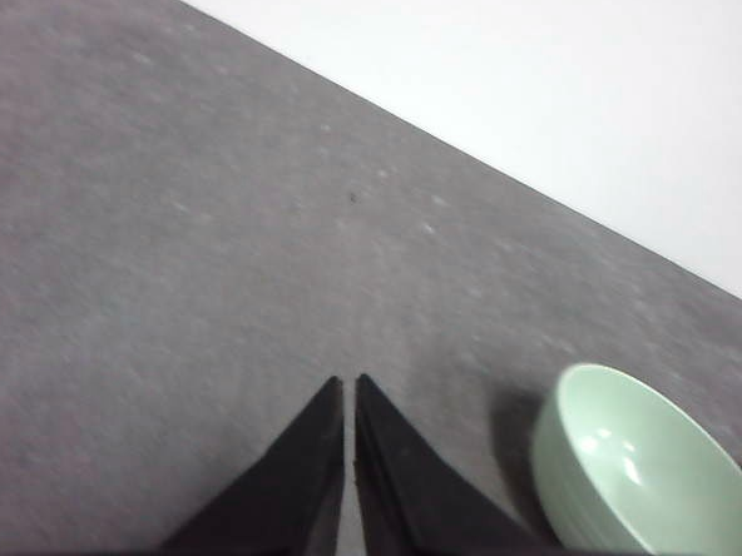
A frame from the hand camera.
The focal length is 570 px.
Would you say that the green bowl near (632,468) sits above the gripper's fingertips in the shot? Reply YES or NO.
NO

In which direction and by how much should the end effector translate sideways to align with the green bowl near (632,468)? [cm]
16.7 cm right

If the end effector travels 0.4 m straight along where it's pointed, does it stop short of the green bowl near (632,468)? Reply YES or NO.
NO

